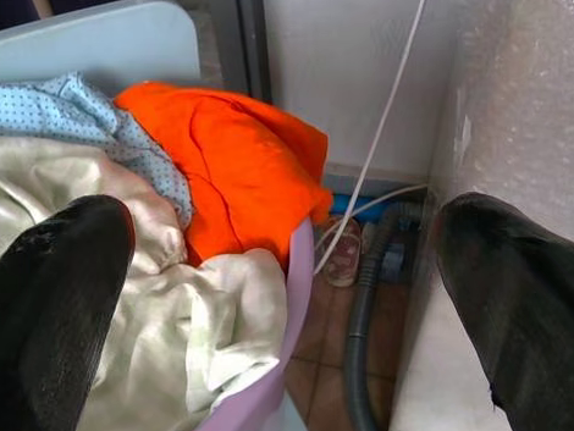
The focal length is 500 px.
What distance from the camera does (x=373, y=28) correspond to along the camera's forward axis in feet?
2.720

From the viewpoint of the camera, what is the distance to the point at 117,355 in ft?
0.988

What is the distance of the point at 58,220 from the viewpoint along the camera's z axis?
8.0 cm

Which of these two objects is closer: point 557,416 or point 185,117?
point 557,416

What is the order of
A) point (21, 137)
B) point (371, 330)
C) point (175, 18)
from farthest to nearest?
point (371, 330) > point (175, 18) > point (21, 137)

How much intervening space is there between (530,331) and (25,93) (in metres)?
0.405

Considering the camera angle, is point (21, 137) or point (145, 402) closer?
point (145, 402)

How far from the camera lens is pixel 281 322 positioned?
0.815ft

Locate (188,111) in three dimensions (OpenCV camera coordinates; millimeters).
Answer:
(-78, -82, 377)

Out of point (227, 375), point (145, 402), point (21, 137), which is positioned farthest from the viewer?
point (21, 137)

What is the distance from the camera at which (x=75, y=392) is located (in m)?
0.075

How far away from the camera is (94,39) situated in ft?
1.363

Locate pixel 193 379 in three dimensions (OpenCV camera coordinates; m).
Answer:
(-0.050, 0.088, 0.262)

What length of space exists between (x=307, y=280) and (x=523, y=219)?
0.204 meters

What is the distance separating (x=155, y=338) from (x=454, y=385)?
345 millimetres

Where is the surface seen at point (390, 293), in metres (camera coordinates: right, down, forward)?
(0.193, 0.146, 0.934)

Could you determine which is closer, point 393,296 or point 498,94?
point 498,94

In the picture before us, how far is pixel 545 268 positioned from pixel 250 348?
0.569 ft

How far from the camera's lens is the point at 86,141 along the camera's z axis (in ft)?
1.252

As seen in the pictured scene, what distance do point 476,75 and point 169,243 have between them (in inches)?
9.06

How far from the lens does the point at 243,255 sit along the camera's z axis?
1.003 ft

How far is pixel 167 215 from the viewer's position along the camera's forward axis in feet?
1.189
